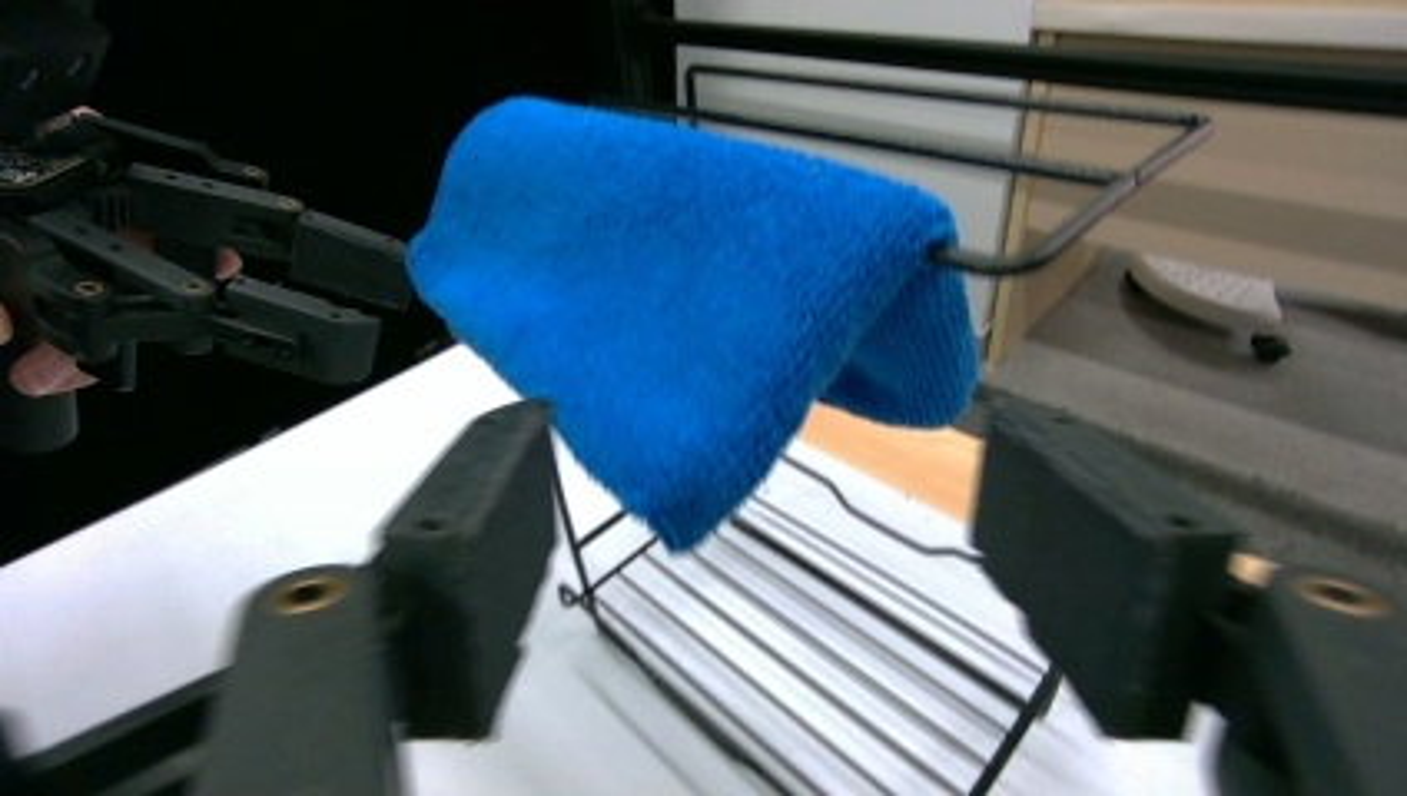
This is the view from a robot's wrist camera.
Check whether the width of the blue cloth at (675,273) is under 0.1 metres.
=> yes
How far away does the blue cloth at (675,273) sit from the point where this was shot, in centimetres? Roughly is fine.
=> 15 centimetres.
